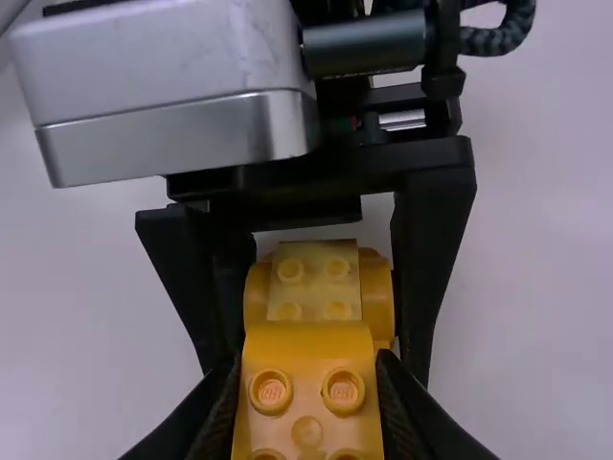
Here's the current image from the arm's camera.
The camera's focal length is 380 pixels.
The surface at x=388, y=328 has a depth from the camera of twelve centimetres.
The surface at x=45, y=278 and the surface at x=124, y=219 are five centimetres apart.
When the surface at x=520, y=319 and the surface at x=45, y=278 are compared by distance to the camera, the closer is the surface at x=520, y=319.
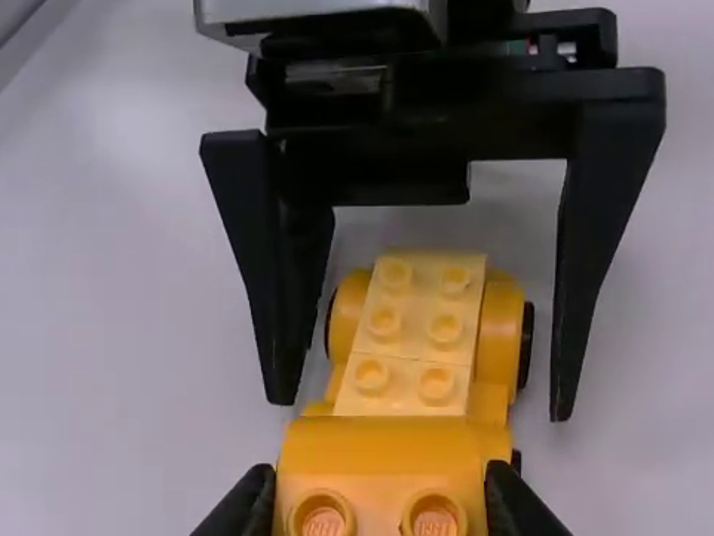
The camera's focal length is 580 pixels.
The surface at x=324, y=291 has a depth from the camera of twenty-two centimetres.
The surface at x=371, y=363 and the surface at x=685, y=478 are nine centimetres apart.
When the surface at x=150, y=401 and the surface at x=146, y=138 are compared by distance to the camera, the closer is the surface at x=150, y=401.
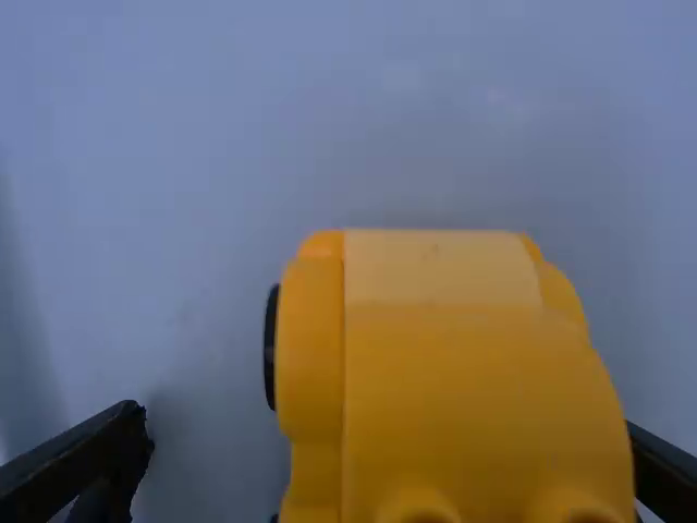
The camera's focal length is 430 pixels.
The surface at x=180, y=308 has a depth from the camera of eleven centimetres.
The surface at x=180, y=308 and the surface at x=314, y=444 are five centimetres apart.
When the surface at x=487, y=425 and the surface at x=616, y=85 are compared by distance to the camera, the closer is the surface at x=487, y=425.
